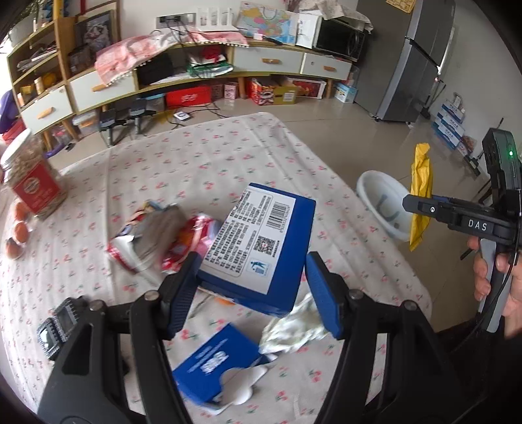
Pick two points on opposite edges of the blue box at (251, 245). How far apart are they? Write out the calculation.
Actual size ≈ 5.3 cm
Edge pixels: (216, 235), (305, 261)
Apparent size = √((305 − 216)² + (261 − 235)²) = 93 px
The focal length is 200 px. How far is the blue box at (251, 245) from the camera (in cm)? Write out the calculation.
Depth = focal length × actual size / apparent size = 200 × 5.3 / 93 = 11.4 cm
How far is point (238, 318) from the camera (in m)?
0.199
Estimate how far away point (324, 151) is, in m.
0.943
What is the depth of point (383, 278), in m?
0.236
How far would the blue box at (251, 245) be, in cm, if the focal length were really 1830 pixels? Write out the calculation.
Depth = focal length × actual size / apparent size = 1830 × 5.3 / 93 = 104.3 cm
